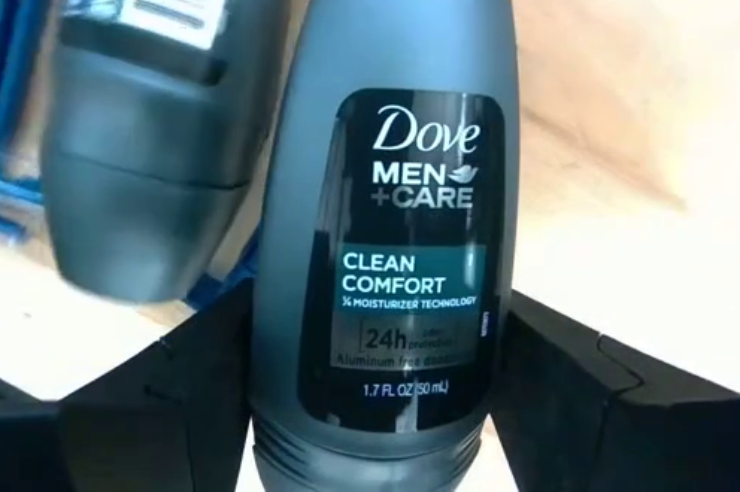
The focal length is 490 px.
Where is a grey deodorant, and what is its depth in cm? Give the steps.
Position in the image: (387, 240)
Edges: (264, 215), (514, 234)
Apparent span = √((514 - 264)² + (234 - 215)²) = 251 px
Real span ≈ 3.9 cm
Distance = focal length × real span / apparent span = 490 × 3.9 / 251 = 7.6 cm
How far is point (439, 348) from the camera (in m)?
0.073
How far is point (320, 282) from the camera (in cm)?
7.2
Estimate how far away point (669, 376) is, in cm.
6.3
